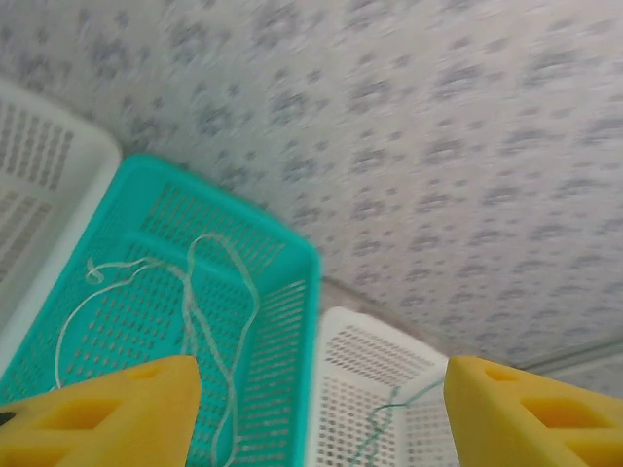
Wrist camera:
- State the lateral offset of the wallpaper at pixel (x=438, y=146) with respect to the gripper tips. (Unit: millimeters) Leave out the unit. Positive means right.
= +136
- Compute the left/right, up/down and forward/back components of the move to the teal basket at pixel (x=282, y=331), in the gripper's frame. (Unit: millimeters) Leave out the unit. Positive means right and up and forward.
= (-45, -234, +298)
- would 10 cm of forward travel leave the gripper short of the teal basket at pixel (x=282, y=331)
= Yes.
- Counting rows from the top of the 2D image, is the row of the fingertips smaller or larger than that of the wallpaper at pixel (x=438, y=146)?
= Larger.
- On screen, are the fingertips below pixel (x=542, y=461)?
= No.
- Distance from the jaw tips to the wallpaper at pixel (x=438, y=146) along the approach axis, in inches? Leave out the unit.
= 14.8
